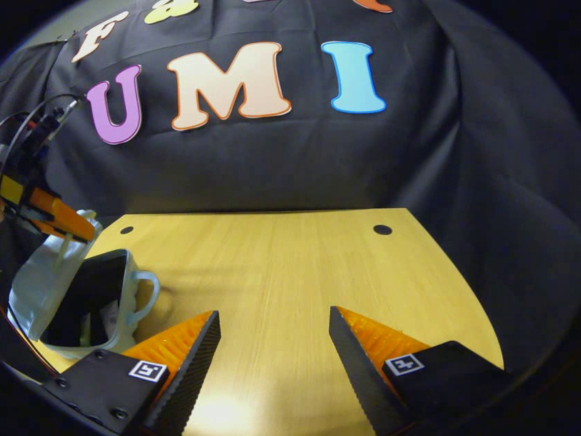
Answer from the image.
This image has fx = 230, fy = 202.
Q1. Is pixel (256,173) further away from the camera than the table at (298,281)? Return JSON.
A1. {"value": true}

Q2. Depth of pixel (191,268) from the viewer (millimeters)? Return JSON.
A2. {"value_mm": 490}

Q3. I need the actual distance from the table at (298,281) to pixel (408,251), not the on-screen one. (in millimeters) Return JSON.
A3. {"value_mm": 315}

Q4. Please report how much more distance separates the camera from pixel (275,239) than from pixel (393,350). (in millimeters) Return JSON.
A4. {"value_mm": 528}

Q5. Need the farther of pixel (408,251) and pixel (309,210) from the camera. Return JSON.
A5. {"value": "pixel (309,210)"}

